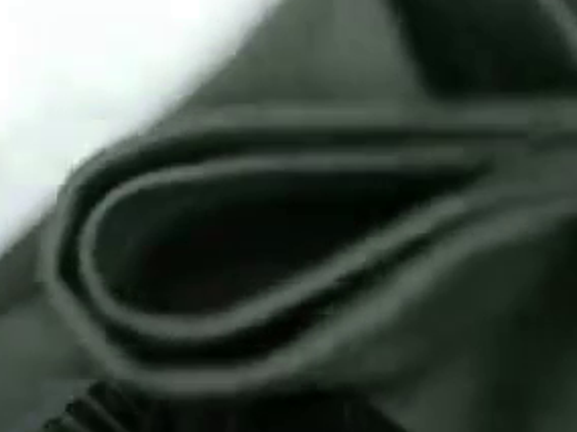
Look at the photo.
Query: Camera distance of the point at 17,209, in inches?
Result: 5.5
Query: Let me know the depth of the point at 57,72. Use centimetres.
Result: 13.6
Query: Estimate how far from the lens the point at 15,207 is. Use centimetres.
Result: 14.1
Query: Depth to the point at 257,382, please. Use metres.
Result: 0.120
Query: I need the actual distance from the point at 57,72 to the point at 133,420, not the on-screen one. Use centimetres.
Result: 5.5
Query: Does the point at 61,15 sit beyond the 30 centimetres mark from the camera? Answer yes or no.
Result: no
